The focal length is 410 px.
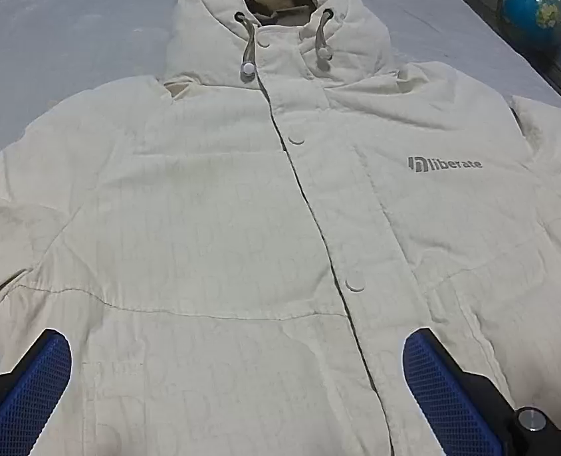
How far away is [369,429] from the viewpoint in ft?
0.70

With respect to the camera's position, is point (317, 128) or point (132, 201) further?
point (317, 128)

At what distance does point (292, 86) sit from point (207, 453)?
33.0 cm

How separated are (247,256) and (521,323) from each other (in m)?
0.21

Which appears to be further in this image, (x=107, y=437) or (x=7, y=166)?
(x=7, y=166)

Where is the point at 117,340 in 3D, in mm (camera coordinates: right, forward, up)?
(-96, 225, -68)

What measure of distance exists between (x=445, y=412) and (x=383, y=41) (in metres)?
0.44

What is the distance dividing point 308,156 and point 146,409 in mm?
243

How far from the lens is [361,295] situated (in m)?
0.28

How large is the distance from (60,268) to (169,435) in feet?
0.43

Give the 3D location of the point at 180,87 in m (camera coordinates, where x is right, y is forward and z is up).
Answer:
(-0.100, 0.392, 0.144)

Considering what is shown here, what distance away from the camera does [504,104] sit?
0.45m

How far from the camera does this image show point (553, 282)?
11.48 inches

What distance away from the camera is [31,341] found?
206 millimetres

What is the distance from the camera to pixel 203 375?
0.720ft

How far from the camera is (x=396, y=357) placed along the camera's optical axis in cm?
24.6

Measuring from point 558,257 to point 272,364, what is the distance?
0.28 metres

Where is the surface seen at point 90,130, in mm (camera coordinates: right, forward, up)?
(-169, 331, 88)

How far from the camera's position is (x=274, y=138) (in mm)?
365

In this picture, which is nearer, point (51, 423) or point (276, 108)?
point (51, 423)

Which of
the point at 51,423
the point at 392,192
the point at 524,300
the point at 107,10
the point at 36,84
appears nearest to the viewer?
the point at 51,423

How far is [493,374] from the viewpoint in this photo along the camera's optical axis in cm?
23.7

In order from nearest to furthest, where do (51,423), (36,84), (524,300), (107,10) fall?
(51,423)
(524,300)
(36,84)
(107,10)
